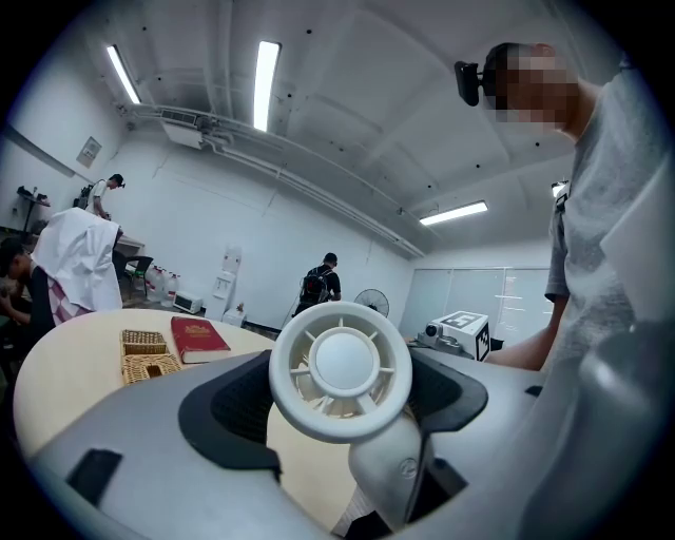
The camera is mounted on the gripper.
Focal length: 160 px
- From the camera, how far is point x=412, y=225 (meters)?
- Maybe 3.835 m.
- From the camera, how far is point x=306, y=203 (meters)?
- Maybe 3.117 m.
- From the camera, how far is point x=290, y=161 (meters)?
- Maybe 2.740 m.
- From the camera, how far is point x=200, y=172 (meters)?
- Maybe 2.220 m.
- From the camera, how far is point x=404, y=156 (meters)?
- Maybe 2.373 m.
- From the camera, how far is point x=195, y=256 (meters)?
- Maybe 2.279 m.
